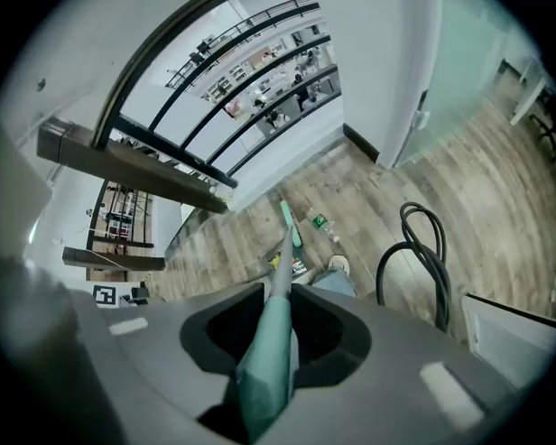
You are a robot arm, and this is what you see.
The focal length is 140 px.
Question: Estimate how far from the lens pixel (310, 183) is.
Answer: Roughly 867 millimetres from the viewpoint.

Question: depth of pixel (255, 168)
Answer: About 968 millimetres from the camera.

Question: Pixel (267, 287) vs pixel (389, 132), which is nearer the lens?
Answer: I'd say pixel (389, 132).

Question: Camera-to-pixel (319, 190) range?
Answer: About 829 millimetres.

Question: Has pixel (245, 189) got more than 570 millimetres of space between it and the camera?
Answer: yes

